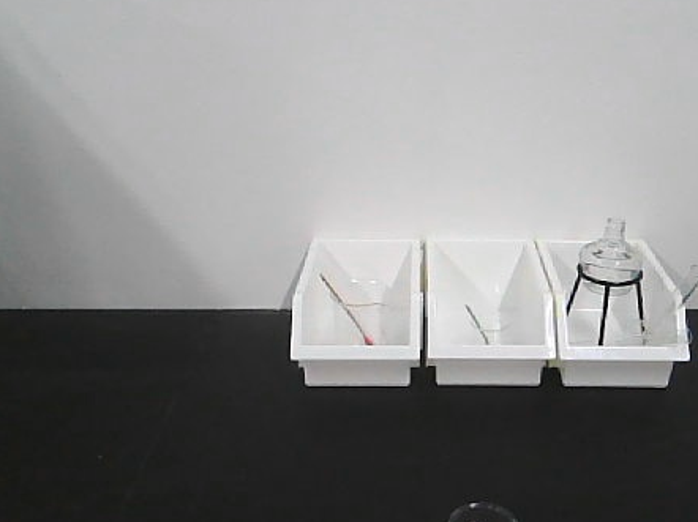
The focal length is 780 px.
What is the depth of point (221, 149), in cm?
104.7
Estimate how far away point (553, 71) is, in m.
1.016
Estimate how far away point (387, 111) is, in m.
1.034
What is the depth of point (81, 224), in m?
1.105
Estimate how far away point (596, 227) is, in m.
1.098
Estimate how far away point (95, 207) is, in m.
1.095
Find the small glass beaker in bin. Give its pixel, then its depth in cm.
(360, 294), 111.7 cm
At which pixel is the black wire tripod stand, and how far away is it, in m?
(634, 281), 1.050 m
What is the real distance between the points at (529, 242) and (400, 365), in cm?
28.8
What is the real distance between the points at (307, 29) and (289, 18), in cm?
2.5
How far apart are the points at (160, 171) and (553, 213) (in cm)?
54.8
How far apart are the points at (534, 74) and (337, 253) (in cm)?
36.3
